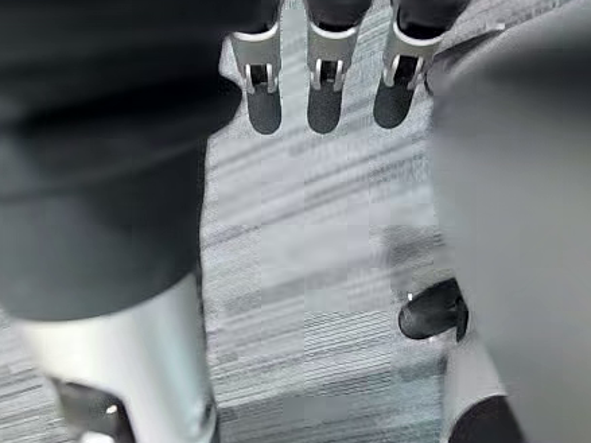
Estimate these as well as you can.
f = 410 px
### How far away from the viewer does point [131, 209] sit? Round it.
The camera sees point [131, 209] at a depth of 0.08 m.

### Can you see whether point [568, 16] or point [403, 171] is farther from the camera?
Out of point [568, 16] and point [403, 171], the one further from the camera is point [403, 171].

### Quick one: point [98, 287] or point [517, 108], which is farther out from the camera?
Between point [98, 287] and point [517, 108], the one that lies farther from the camera is point [517, 108].

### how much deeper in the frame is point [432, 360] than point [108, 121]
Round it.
Relative to point [108, 121], point [432, 360] is further back by 0.63 m.

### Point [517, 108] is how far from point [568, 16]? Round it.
The vector from point [568, 16] to point [517, 108] has a length of 0.03 m.

